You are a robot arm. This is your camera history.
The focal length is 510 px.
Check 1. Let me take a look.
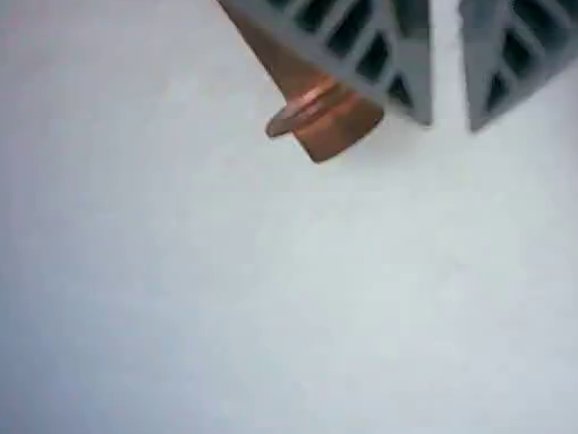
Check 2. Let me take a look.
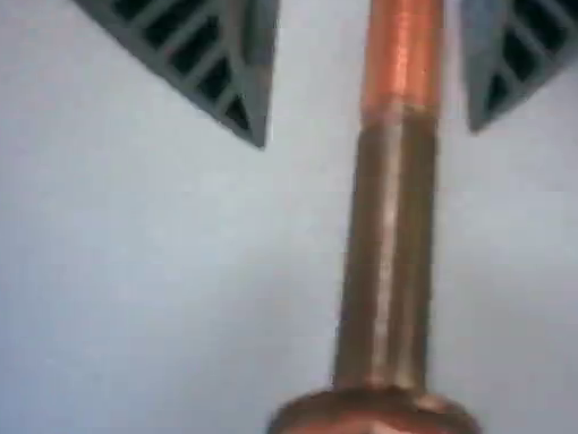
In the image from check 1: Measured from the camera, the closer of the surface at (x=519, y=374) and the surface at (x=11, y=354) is the surface at (x=11, y=354).
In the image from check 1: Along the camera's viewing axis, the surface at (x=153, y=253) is 7.2 inches out.
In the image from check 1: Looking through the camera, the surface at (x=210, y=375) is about 6.7 inches away.
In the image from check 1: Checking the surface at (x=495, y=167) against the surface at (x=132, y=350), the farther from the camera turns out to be the surface at (x=495, y=167).
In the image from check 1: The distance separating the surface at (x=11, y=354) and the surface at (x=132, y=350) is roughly 1.5 inches.
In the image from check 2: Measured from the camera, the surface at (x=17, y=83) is 5.0 inches away.
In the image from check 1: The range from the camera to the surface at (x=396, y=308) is 7.5 inches.
